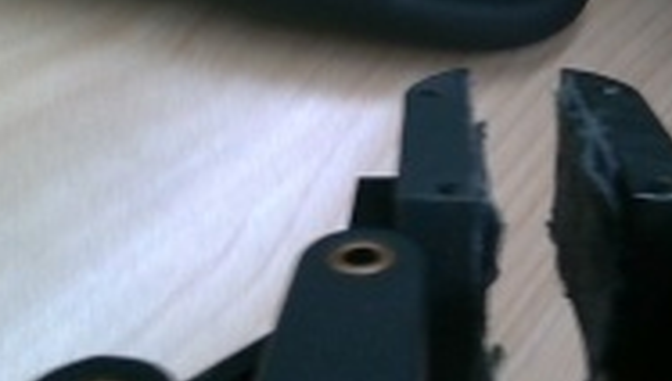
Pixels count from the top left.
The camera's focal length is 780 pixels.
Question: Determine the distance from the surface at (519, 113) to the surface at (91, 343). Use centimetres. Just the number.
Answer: 13.5

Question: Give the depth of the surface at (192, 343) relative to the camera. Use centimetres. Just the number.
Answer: 19.4

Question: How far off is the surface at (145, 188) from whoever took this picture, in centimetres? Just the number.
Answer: 20.6

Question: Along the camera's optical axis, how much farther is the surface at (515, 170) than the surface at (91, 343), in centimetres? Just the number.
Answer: 3.9

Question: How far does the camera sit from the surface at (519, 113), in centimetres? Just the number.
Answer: 23.7

